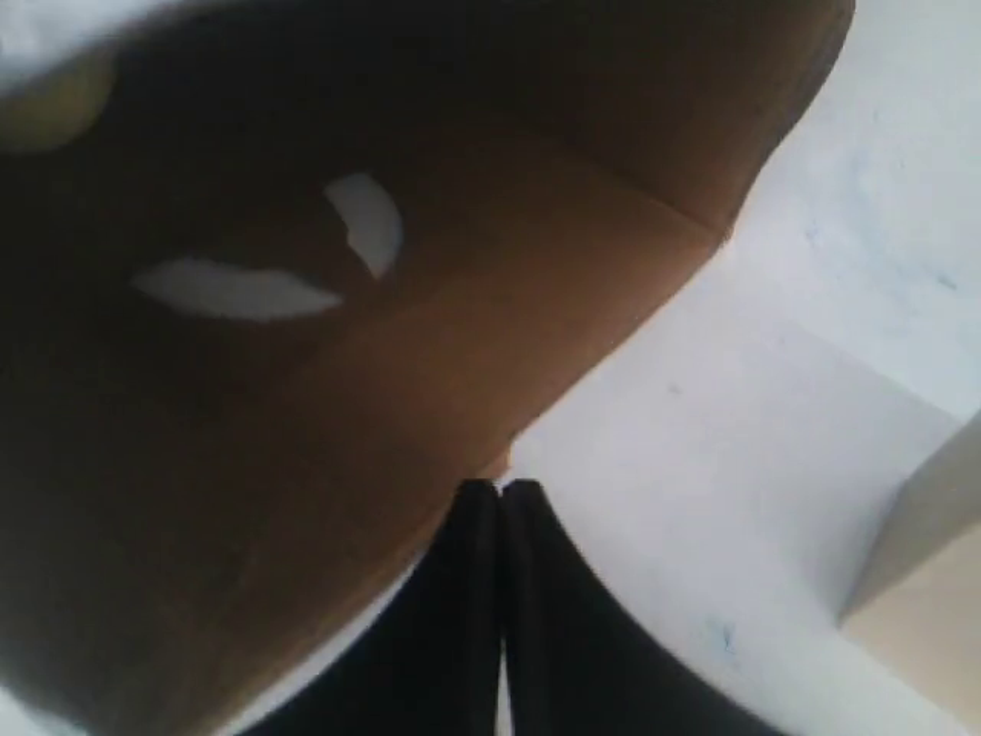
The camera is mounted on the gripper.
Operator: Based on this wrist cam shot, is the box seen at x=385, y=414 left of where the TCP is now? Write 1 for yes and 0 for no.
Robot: 1
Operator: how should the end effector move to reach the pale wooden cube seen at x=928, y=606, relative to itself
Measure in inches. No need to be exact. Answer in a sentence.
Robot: Along the gripper's own axes, the pale wooden cube seen at x=928, y=606 is offset from the fingertips by 3 inches right, 1 inch down and 1 inch forward.
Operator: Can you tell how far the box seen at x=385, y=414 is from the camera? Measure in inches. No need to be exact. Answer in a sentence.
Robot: Seen from the camera, the box seen at x=385, y=414 lies at a depth of 7 inches.
